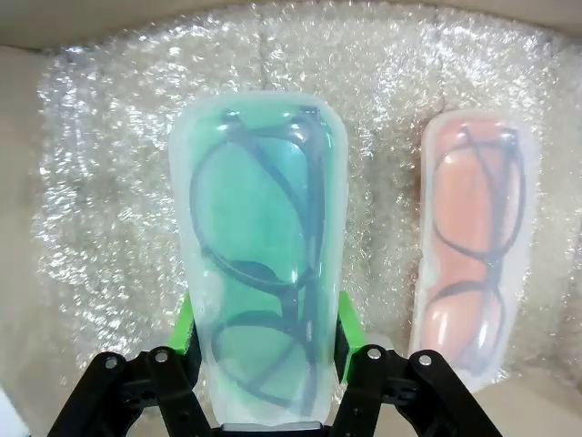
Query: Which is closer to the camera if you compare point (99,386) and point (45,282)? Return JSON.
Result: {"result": "point (99,386)"}
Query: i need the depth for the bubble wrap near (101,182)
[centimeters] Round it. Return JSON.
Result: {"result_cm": 17}
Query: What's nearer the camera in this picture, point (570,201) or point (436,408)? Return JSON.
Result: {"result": "point (436,408)"}
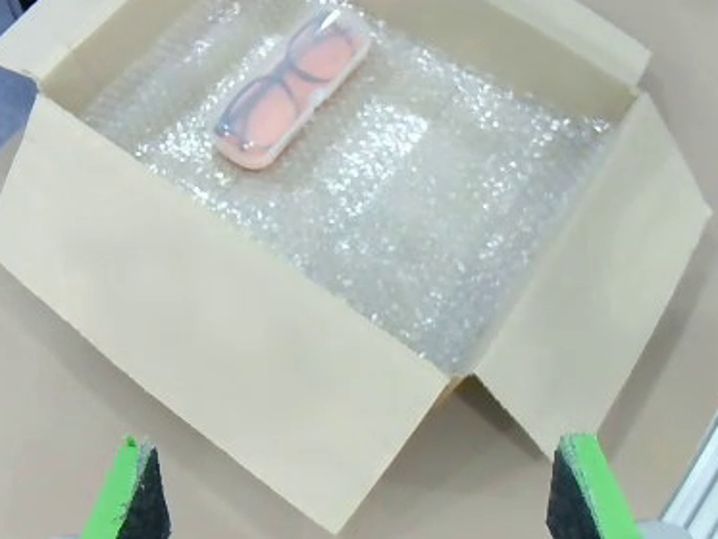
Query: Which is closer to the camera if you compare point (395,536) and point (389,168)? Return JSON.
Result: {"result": "point (395,536)"}
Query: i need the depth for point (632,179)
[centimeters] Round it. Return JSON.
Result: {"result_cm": 45}
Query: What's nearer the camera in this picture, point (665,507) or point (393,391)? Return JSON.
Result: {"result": "point (393,391)"}
